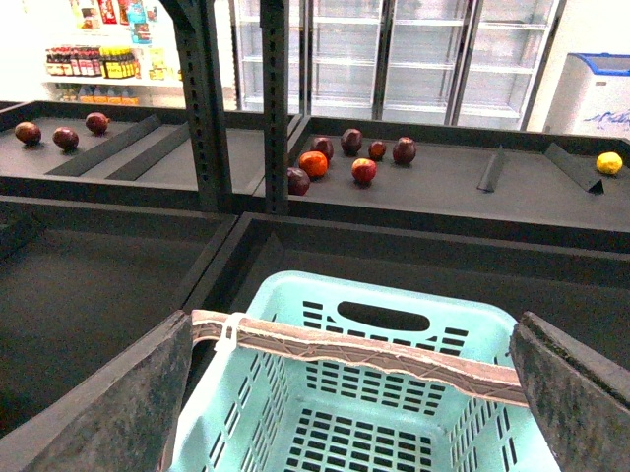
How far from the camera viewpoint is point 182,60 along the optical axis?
72.4 cm

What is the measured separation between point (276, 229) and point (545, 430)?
31.60 inches

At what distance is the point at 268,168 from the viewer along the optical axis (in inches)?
33.20

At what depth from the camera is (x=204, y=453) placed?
32.7 centimetres

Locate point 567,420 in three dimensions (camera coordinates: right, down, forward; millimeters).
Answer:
(52, 37, 79)

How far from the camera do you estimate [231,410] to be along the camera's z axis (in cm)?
36.6

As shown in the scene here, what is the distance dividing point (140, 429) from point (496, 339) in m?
0.448

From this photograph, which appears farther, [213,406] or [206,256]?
[206,256]

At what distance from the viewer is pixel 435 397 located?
0.511 meters

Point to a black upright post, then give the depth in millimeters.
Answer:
(202, 98), 753 millimeters

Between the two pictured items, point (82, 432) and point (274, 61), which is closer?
point (82, 432)

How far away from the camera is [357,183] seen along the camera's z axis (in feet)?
4.212

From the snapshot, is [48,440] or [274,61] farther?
[274,61]

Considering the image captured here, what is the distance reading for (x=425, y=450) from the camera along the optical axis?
49.9 cm

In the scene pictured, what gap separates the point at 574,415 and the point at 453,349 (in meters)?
0.430

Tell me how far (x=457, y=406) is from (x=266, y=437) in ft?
0.794

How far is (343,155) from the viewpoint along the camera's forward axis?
1.514 metres

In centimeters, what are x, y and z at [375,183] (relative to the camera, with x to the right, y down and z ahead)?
(19.9, -19.0, 128.5)

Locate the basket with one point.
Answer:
(394, 293)

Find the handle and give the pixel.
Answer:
[374,352]
